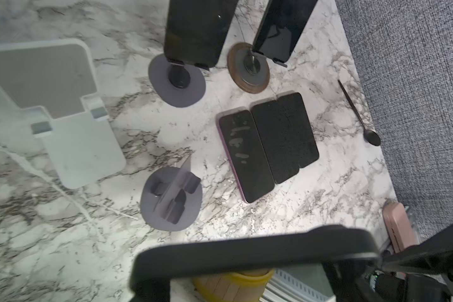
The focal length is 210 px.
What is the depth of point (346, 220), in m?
0.504
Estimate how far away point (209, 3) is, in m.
0.231
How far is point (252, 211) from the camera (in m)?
0.369
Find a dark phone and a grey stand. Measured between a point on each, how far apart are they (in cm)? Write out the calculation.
Dark phone: at (239, 135), depth ≈ 36.7 cm
Grey stand: at (178, 81), depth ≈ 32.5 cm
Difference in the image plane ≈ 11.8 cm
Depth difference = 36.7 - 32.5 = 4.2 cm
Total distance = sqrt(difference in the image plane^2 + depth difference^2) = sqrt(11.8^2 + 4.2^2) = 12.5 cm
